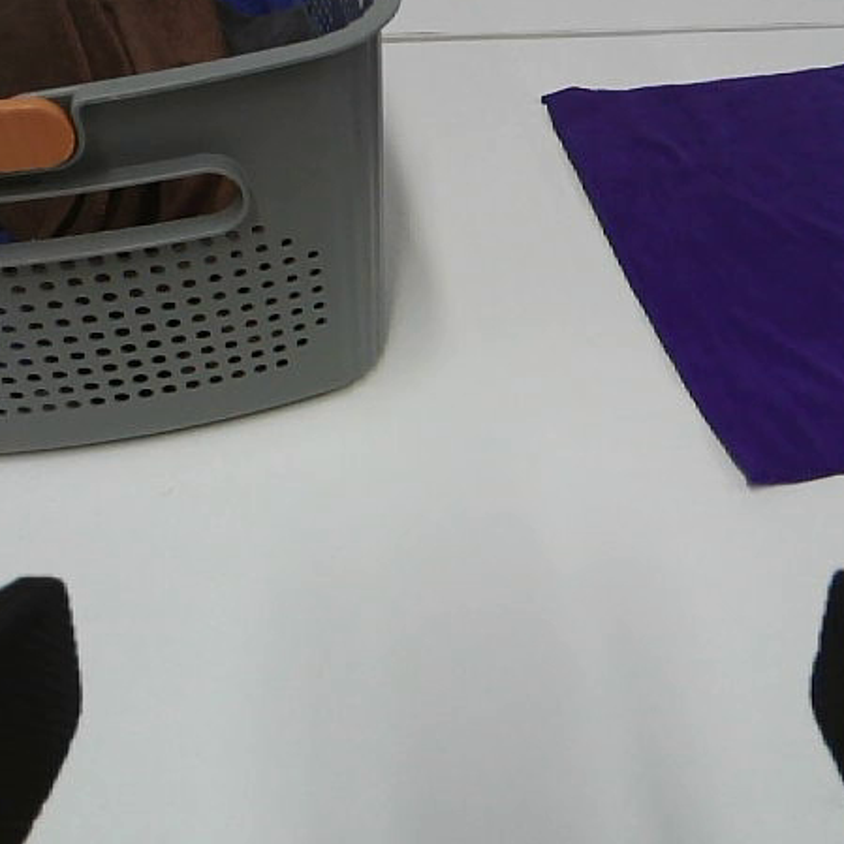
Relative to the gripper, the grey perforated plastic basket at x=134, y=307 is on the left.
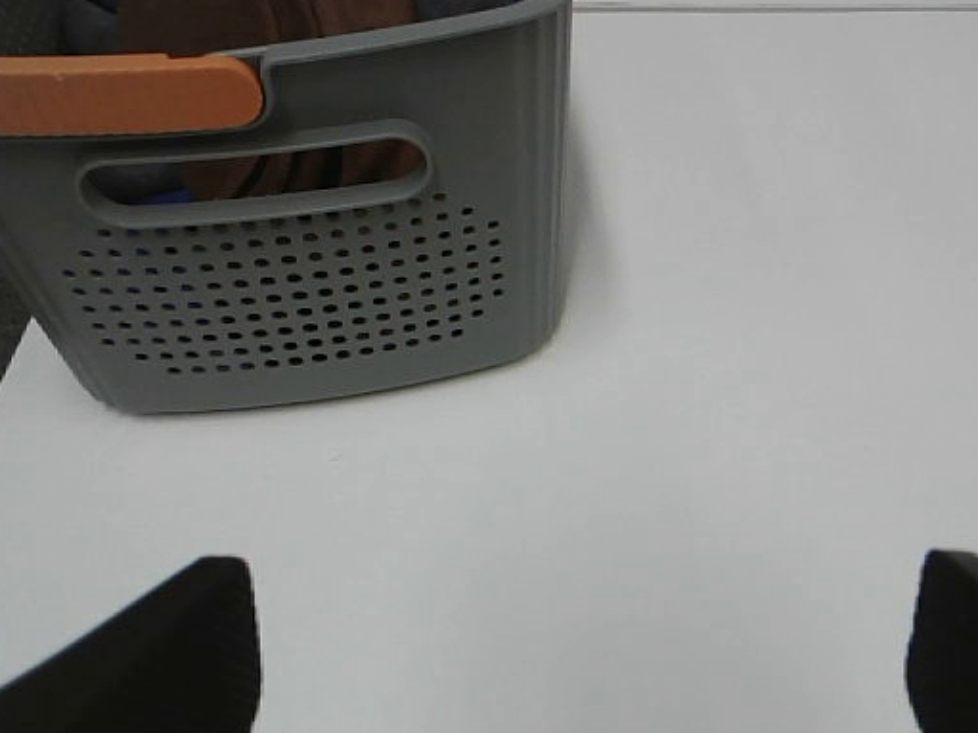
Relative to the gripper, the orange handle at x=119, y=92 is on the left.
